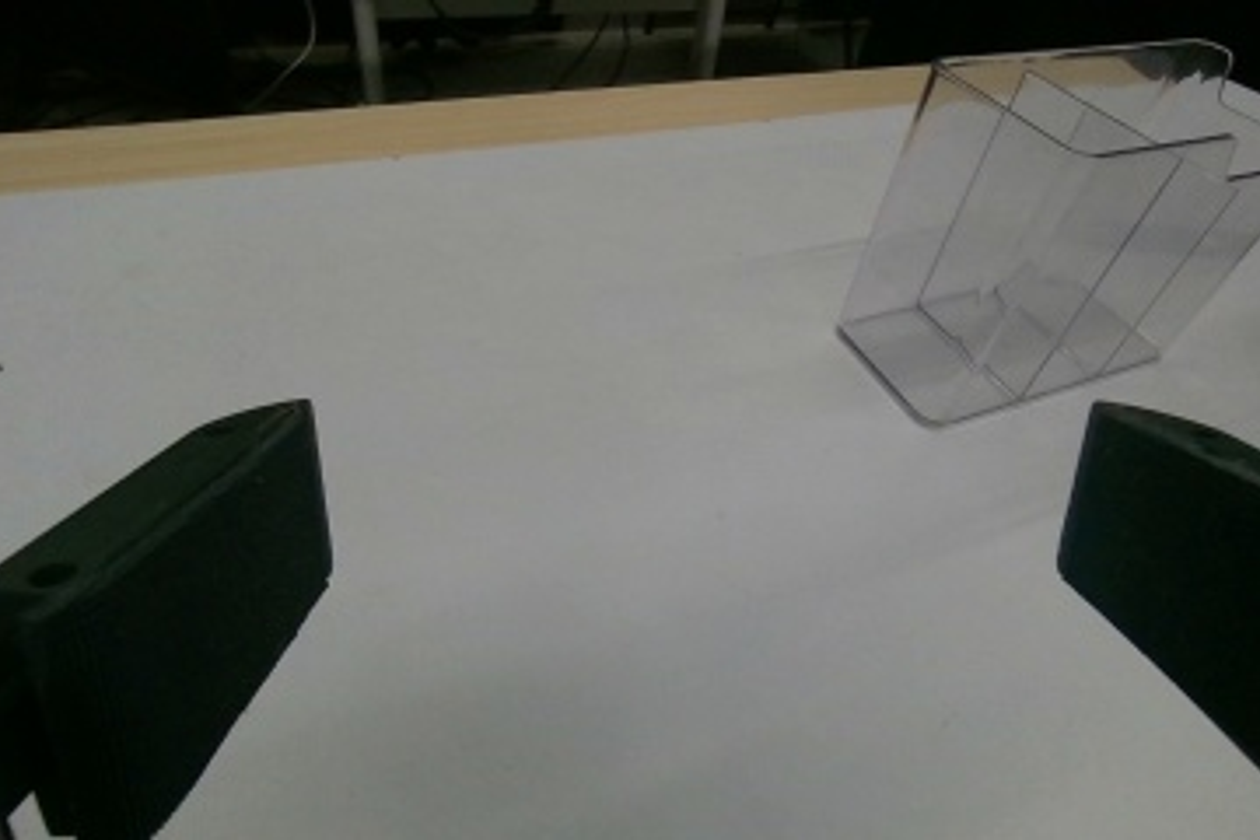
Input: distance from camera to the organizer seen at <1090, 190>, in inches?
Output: 7.8 inches.
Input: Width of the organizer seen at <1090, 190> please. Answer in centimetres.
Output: 15.8 centimetres.
